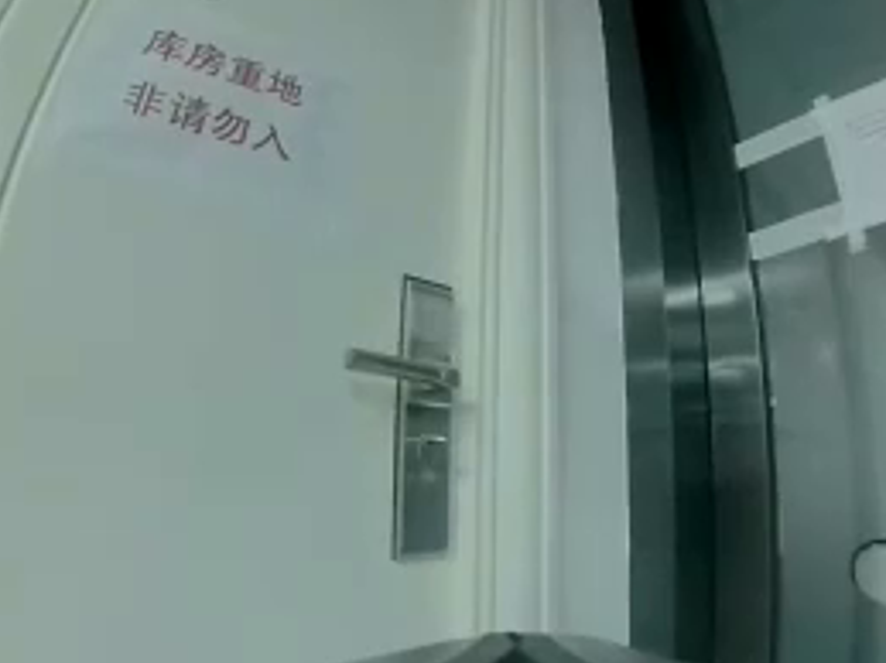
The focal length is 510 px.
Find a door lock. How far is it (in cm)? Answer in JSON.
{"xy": [422, 422], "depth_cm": 57.9}
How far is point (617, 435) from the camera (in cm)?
75.6
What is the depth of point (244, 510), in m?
0.445
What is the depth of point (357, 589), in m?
0.504
